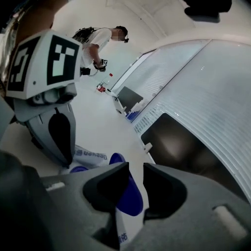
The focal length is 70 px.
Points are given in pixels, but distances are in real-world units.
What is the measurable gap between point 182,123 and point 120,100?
2.962 feet

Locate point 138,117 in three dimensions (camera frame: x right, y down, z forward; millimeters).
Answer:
(109, -68, 643)

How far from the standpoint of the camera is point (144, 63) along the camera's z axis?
1111 mm

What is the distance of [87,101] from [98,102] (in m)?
0.112

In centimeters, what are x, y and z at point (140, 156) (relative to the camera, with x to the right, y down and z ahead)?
(7.0, 15.0, 33.9)

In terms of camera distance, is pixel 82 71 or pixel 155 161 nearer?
pixel 155 161

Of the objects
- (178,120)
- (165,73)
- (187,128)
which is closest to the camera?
(187,128)

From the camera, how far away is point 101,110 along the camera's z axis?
454 mm

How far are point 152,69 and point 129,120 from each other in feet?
2.539

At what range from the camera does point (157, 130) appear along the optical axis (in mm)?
404

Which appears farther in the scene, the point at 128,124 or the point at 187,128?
the point at 128,124

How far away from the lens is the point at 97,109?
426 millimetres

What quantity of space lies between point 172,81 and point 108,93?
32.42 inches

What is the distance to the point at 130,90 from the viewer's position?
929mm

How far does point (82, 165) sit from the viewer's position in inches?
5.51

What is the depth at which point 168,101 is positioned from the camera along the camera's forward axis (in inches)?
18.23

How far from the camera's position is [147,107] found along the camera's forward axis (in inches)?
23.66

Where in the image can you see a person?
(98, 45)

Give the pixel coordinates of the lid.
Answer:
(130, 194)

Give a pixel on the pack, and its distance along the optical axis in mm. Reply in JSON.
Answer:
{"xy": [91, 155], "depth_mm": 165}
